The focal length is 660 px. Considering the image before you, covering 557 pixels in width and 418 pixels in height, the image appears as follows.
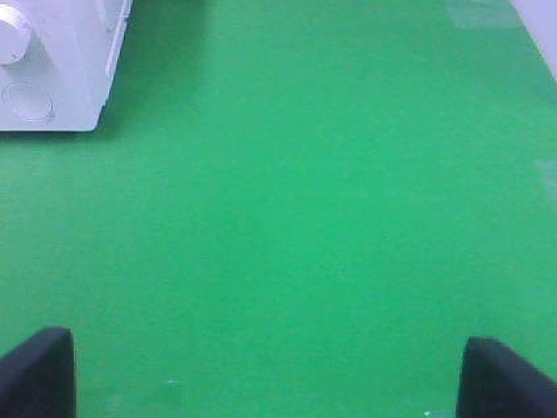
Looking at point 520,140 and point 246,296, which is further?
point 520,140

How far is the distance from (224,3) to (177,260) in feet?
1.088

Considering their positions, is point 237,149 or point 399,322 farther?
point 237,149

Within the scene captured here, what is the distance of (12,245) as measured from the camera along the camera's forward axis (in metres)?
0.455

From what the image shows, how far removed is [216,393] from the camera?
0.386 metres

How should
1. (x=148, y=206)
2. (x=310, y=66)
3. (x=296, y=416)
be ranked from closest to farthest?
1. (x=296, y=416)
2. (x=148, y=206)
3. (x=310, y=66)

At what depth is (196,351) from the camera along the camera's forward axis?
404mm

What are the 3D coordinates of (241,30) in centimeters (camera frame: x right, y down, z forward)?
(-3.6, -17.3, 64.0)

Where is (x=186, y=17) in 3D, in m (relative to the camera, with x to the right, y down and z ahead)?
(-0.092, -0.190, 0.654)

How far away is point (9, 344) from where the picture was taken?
1.326 ft

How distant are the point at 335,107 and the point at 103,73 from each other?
0.636ft

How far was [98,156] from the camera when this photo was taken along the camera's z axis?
1.692 ft

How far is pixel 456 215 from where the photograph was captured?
48.7cm

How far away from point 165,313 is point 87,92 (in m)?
0.179

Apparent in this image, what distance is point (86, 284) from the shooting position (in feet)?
1.426

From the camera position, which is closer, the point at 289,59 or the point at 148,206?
the point at 148,206

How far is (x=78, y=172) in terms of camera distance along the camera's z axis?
19.81 inches

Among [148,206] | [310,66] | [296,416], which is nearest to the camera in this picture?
[296,416]

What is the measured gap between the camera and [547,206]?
0.496 metres

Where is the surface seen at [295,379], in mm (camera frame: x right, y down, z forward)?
(10, 101, 394)

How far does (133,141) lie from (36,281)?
0.145 meters

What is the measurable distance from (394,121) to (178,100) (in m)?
0.185

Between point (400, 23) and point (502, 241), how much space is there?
281 millimetres
